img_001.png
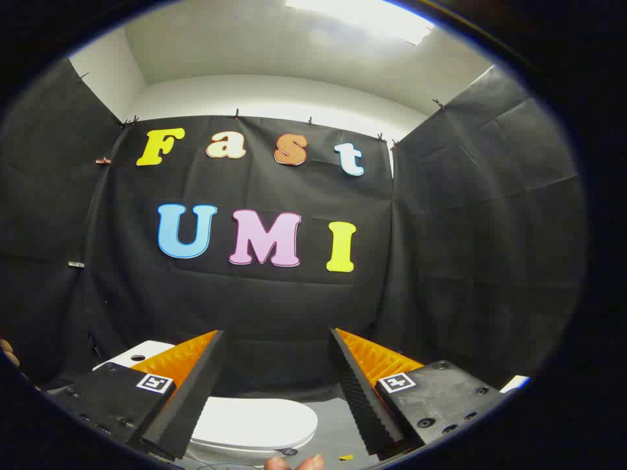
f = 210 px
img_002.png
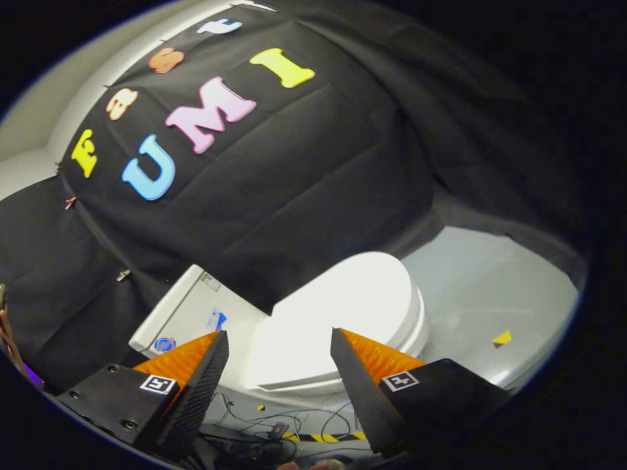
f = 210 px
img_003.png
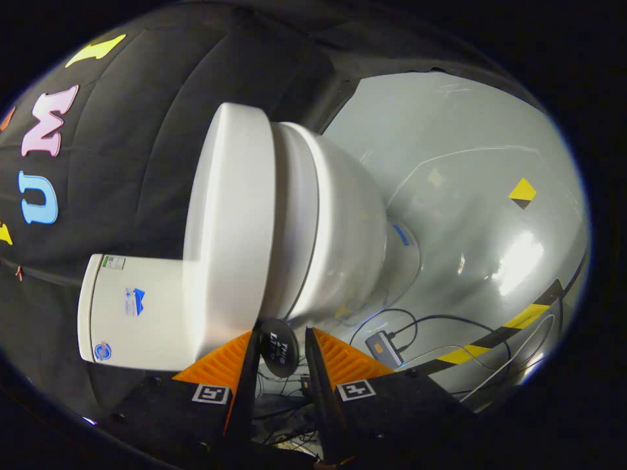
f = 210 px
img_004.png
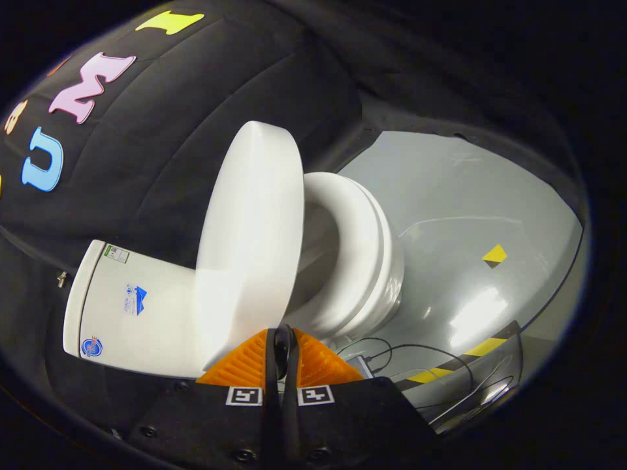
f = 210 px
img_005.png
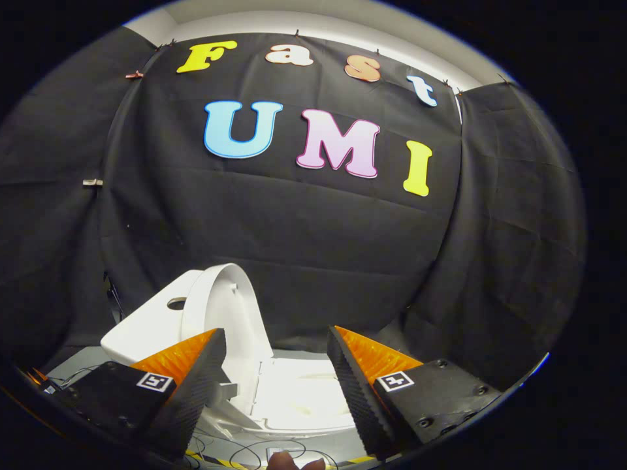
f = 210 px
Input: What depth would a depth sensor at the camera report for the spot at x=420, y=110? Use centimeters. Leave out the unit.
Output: 86.4
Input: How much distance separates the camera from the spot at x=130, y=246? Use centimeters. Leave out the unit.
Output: 76.0
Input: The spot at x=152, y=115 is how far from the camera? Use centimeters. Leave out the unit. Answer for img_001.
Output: 106.8
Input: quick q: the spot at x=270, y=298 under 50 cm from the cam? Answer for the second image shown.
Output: no
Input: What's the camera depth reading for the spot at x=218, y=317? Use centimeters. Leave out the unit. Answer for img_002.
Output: 47.6
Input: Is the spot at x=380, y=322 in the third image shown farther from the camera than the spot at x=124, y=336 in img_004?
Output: yes
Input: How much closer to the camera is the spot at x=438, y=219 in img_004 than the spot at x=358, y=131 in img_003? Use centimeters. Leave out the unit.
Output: 8.2
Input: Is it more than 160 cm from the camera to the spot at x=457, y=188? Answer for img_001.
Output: no
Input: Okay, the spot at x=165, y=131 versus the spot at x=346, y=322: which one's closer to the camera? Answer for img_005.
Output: spot at x=165, y=131
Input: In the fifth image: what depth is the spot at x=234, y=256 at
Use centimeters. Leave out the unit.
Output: 83.4
